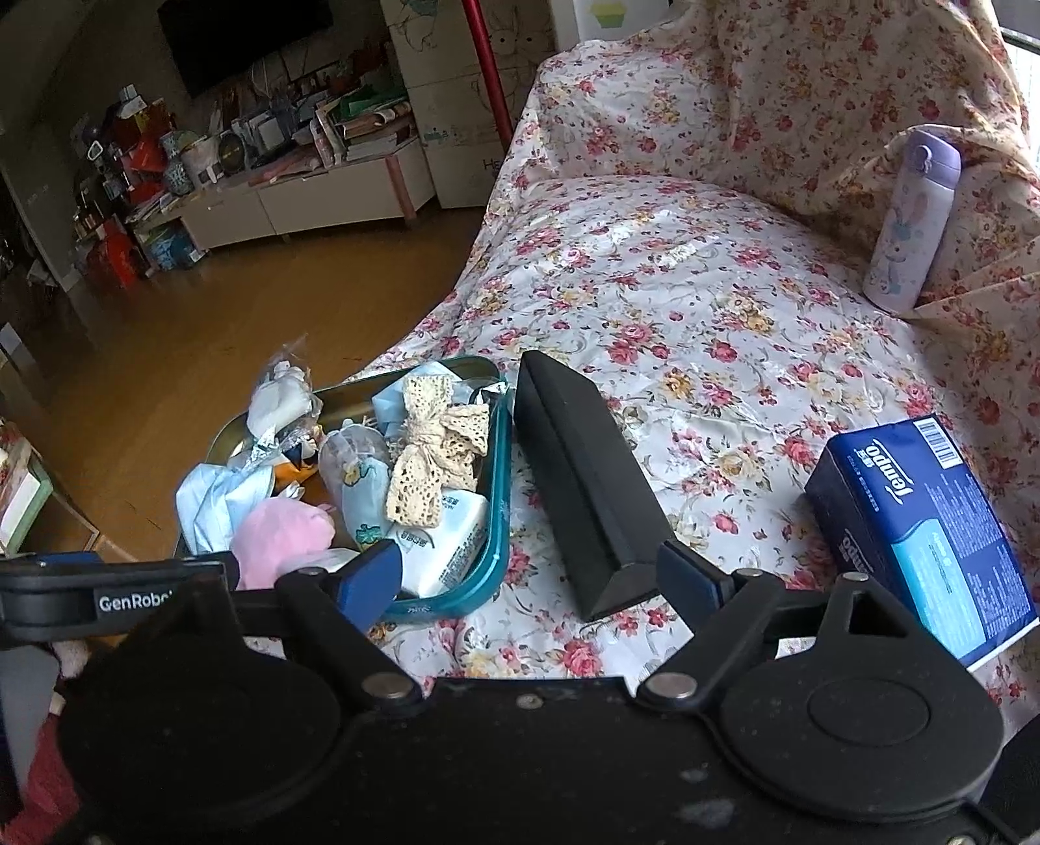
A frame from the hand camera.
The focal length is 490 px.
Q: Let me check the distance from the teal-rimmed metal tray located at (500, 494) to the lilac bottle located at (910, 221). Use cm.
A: About 42.3cm
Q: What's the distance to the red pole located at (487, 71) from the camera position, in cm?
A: About 83.3cm
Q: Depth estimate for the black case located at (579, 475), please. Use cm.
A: About 24.2cm
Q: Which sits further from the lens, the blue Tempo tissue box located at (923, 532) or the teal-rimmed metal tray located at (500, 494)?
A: The teal-rimmed metal tray
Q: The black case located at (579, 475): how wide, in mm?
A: About 62mm
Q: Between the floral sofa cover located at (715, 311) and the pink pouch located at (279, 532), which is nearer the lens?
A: The pink pouch
